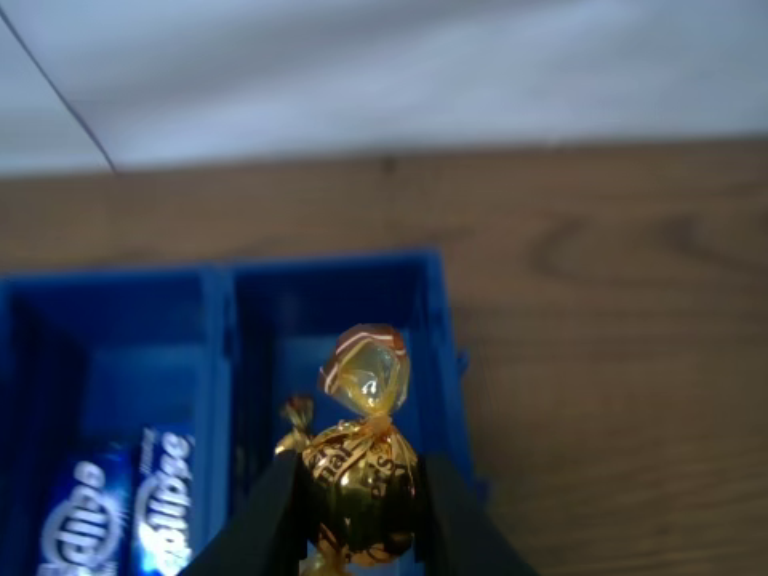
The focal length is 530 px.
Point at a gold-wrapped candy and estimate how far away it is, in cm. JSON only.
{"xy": [359, 456], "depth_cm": 8.3}
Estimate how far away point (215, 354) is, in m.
0.215
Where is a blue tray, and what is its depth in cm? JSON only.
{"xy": [31, 367], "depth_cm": 23.9}
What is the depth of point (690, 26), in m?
0.289
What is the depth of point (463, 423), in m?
0.202
